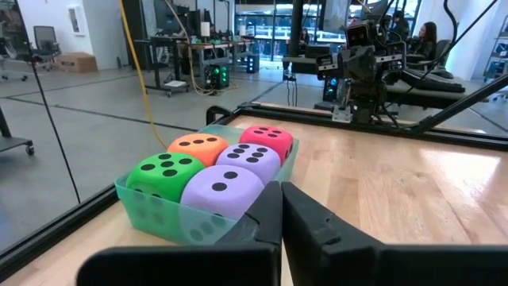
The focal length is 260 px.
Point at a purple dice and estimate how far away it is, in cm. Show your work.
Pixel: (249, 156)
Edges: (226, 149), (278, 171)
Size in pixels = sqrt((278 - 226)^2 + (171 - 149)^2) = 56 px
Physical size ≈ 8.1 cm
Distance from the camera = focal length * physical size / size in pixels = 260 * 8.1 / 56 = 37.6 cm
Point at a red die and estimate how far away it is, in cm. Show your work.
Pixel: (268, 136)
Edges: (247, 128), (290, 152)
Size in pixels = sqrt((290 - 247)^2 + (152 - 128)^2) = 49 px
Physical size ≈ 8.1 cm
Distance from the camera = focal length * physical size / size in pixels = 260 * 8.1 / 49 = 43.0 cm
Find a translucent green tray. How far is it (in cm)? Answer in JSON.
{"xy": [180, 223], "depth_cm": 29.7}
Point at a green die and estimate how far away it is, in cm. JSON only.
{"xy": [161, 175], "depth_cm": 30.1}
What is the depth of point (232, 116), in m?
0.751
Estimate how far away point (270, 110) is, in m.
0.822
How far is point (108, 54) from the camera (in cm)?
567.3
